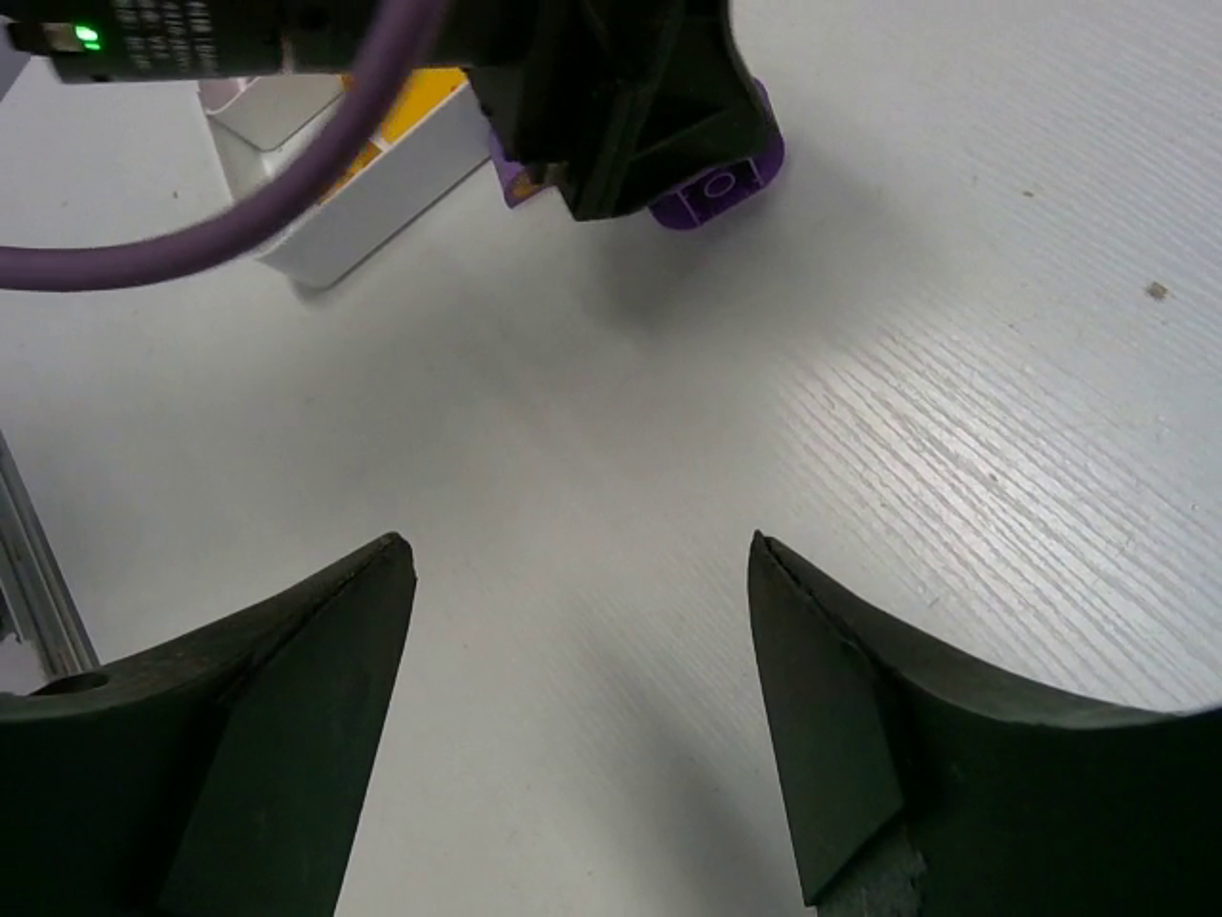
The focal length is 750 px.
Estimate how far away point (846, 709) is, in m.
0.089
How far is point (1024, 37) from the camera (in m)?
0.281
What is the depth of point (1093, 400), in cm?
25.2
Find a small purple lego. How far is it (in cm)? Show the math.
Position in the image: (718, 190)
Edges: (659, 223), (784, 152)
Span in pixels = sqrt((784 - 659)^2 + (223 - 152)^2) = 144 px
Actual span: about 5.9 cm
Depth = focal length * actual span / span in pixels = 750 * 5.9 / 144 = 30.7 cm
